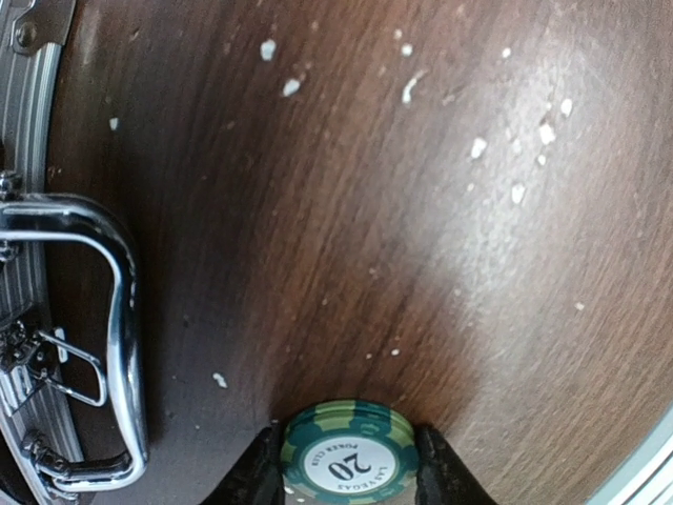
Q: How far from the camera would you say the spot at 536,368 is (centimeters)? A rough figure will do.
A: 8
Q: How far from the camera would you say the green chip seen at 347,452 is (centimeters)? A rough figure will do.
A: 8
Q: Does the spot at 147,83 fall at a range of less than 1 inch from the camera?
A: No
